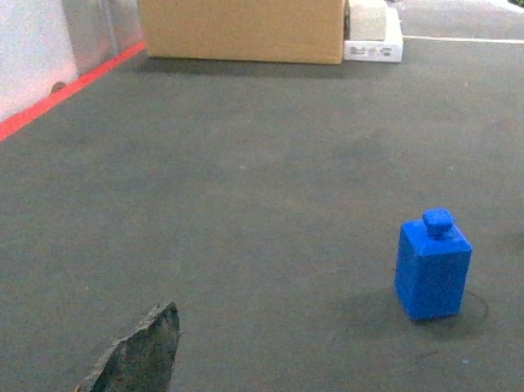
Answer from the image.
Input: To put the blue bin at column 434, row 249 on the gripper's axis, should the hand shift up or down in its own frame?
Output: Down.
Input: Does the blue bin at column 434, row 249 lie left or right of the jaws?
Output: Right.
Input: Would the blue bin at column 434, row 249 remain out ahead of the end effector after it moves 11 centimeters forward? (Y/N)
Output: Y.
